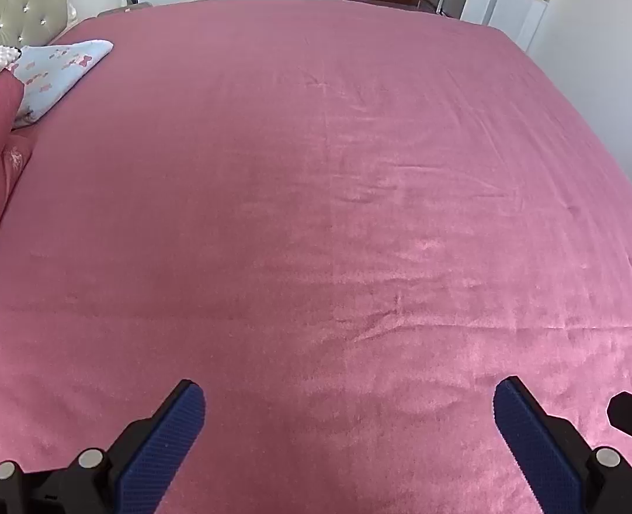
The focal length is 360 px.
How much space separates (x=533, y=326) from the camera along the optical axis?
18.01 inches

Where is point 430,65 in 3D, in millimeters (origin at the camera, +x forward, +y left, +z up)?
(922, -322, 573)

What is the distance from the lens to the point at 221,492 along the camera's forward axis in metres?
0.323

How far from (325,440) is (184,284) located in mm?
277

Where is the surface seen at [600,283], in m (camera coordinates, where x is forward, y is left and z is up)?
(0.508, -0.519, -0.040)

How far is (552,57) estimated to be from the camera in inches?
78.35

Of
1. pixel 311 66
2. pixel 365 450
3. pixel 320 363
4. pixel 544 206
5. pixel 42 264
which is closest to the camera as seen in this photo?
pixel 365 450

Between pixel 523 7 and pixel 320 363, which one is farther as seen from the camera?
pixel 523 7

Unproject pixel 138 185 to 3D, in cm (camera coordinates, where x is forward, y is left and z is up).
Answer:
(57.6, 31.7, 13.0)

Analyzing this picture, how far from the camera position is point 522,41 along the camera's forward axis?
7.174 ft

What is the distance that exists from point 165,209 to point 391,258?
36.6cm

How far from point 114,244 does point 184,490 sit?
374 mm

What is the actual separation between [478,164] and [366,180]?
0.830ft

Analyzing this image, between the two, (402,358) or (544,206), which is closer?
(402,358)

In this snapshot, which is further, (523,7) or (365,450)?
(523,7)

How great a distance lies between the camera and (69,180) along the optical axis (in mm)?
584

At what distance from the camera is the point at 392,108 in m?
0.748

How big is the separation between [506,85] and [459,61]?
0.560 ft

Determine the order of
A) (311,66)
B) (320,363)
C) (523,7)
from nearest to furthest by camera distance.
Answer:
1. (320,363)
2. (311,66)
3. (523,7)

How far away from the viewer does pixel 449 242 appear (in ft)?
1.763

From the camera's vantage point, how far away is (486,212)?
583 mm

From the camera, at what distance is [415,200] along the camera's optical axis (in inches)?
23.01

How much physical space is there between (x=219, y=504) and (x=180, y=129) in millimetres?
654
